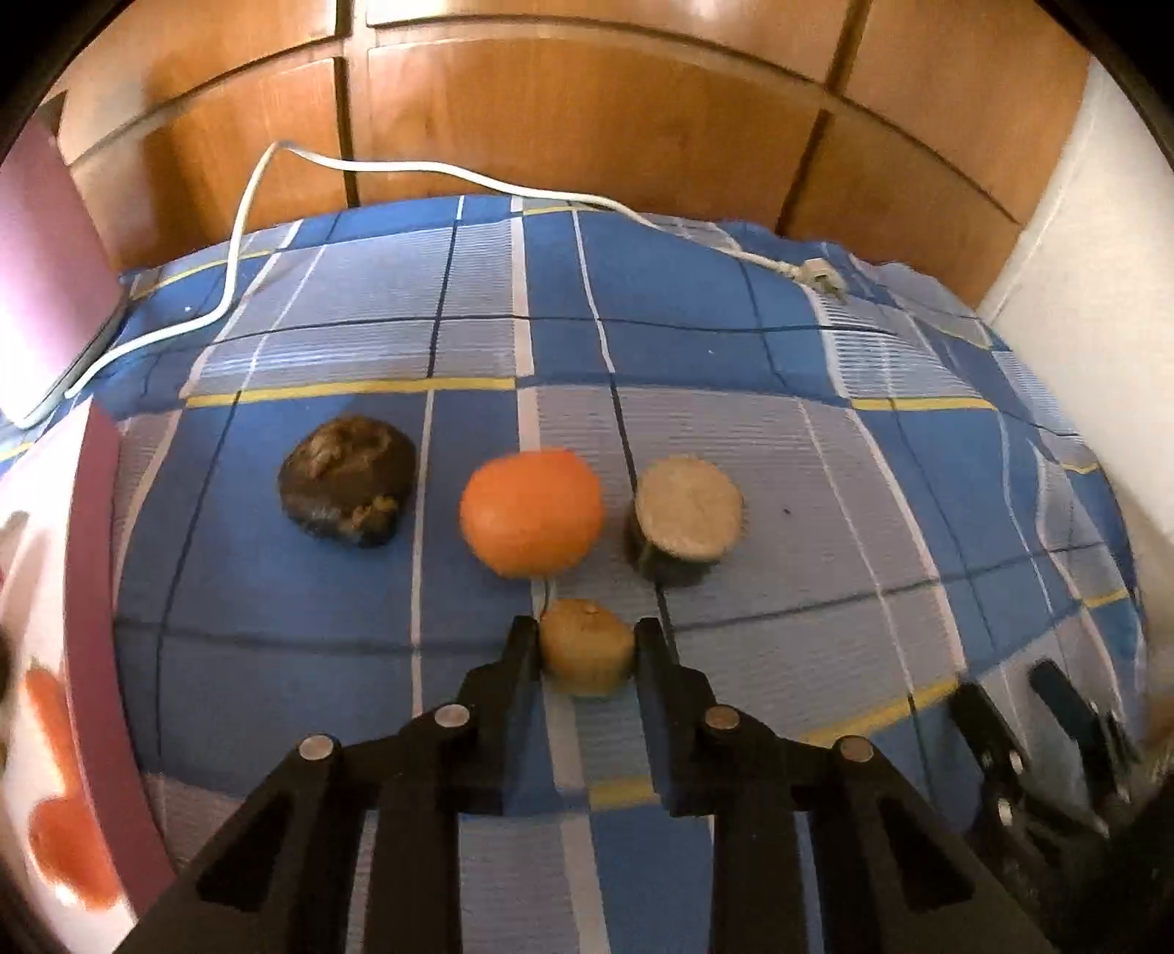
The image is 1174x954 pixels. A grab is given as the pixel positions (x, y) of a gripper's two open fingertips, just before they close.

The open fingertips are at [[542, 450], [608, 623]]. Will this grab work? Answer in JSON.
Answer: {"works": true}

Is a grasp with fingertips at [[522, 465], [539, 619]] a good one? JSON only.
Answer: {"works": true}

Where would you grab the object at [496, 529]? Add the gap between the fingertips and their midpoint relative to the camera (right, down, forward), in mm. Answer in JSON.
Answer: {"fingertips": [[526, 437], [567, 660]], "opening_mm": 76, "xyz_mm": [-12, 7, 134]}

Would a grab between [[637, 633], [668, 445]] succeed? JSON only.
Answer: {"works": true}

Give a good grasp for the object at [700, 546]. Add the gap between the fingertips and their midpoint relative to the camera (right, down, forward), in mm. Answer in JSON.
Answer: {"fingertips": [[669, 641], [677, 448]], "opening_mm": 72, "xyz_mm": [30, 7, 143]}

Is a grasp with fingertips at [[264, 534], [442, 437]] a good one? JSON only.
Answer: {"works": true}

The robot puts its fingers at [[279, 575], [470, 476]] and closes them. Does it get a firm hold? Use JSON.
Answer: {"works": false, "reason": "slips"}

